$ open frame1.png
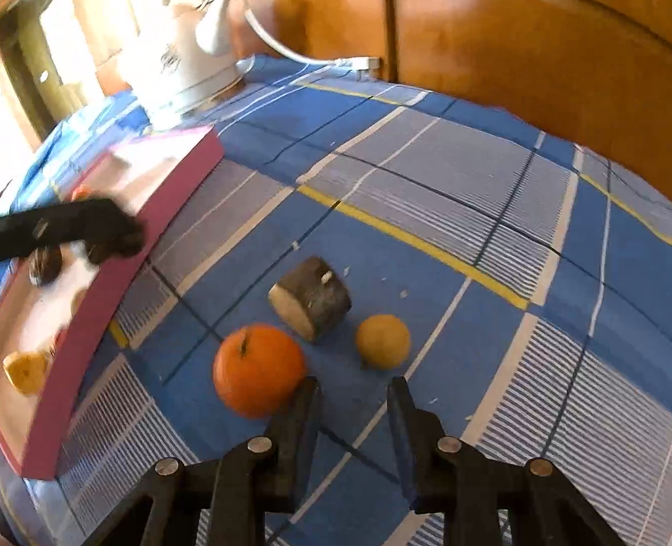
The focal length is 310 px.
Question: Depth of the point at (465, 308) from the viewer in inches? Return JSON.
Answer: {"answer_in": 5.8}

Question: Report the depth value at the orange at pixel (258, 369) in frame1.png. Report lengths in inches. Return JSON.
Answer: {"answer_in": 4.2}

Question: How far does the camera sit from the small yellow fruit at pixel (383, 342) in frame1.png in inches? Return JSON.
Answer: {"answer_in": 4.9}

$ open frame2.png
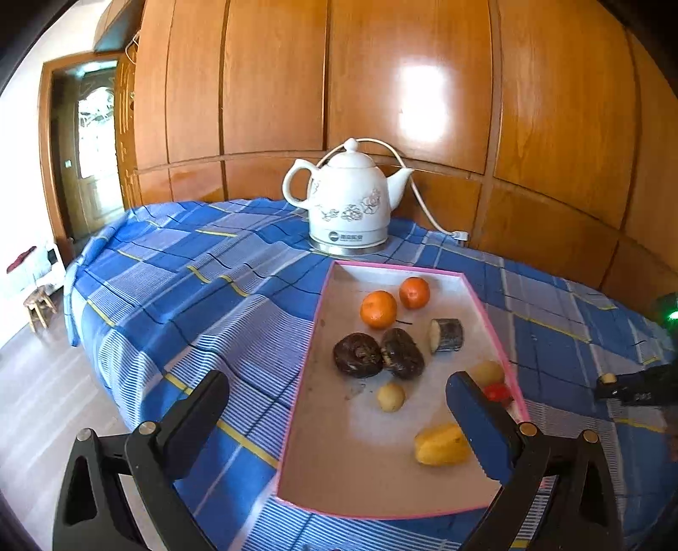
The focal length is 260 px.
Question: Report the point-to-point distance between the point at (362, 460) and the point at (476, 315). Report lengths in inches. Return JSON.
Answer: {"answer_in": 8.4}

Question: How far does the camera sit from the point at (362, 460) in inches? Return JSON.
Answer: {"answer_in": 6.4}

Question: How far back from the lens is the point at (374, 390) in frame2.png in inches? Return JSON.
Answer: {"answer_in": 8.5}

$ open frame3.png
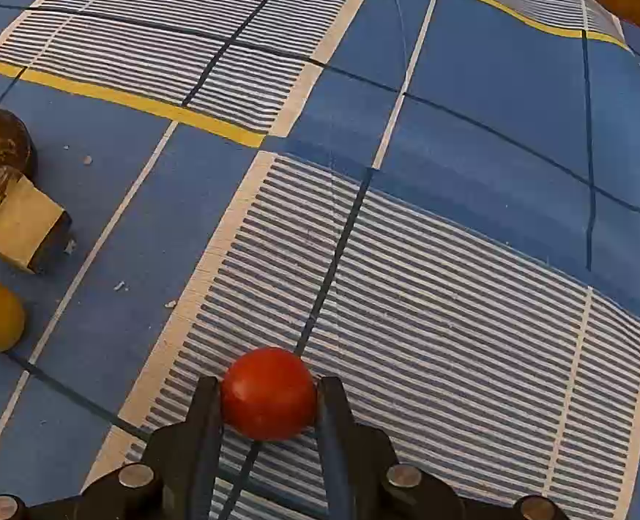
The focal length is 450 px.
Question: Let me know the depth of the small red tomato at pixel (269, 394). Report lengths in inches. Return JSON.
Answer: {"answer_in": 4.3}

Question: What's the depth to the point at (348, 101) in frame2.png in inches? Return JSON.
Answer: {"answer_in": 18.8}

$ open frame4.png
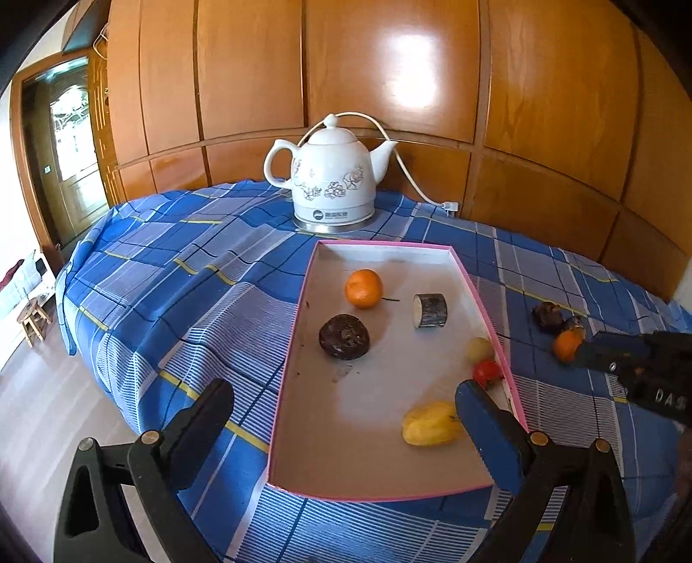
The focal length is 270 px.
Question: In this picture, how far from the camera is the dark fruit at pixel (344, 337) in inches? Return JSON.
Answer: {"answer_in": 9.1}

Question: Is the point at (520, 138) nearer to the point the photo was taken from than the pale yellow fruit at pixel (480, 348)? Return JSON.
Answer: {"answer": false}

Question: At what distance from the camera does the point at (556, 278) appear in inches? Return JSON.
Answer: {"answer_in": 14.1}

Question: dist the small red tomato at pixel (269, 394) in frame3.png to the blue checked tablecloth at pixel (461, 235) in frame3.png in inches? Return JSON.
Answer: {"answer_in": 3.5}

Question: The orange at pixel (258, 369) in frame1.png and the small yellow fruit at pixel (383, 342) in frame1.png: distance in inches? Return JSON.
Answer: {"answer_in": 2.1}

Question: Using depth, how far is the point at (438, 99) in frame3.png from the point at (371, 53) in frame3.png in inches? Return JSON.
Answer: {"answer_in": 1.5}

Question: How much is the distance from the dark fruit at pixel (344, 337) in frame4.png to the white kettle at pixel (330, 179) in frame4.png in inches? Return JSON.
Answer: {"answer_in": 10.5}

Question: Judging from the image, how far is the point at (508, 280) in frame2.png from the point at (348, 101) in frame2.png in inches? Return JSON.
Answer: {"answer_in": 20.3}

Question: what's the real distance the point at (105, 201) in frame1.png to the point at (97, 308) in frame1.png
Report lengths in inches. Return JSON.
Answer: {"answer_in": 3.6}

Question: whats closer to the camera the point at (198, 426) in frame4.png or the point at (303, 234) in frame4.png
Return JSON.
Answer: {"answer": "point at (198, 426) in frame4.png"}

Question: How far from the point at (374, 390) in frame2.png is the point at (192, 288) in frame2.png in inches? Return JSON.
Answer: {"answer_in": 11.3}

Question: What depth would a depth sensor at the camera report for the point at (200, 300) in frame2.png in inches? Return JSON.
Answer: {"answer_in": 11.5}

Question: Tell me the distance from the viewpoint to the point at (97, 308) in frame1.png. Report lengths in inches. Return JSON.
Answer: {"answer_in": 6.0}

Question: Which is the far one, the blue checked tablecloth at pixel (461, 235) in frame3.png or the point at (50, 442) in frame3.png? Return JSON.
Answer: {"answer": "blue checked tablecloth at pixel (461, 235) in frame3.png"}

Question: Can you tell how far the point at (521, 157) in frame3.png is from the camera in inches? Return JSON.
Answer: {"answer_in": 6.8}

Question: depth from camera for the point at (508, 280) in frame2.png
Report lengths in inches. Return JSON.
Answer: {"answer_in": 15.8}

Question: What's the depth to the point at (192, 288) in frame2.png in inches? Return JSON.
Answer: {"answer_in": 13.3}

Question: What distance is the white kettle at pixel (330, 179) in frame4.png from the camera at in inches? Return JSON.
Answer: {"answer_in": 15.0}

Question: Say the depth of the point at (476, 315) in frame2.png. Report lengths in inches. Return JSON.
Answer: {"answer_in": 11.0}

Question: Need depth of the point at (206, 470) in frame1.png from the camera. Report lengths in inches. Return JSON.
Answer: {"answer_in": 2.6}

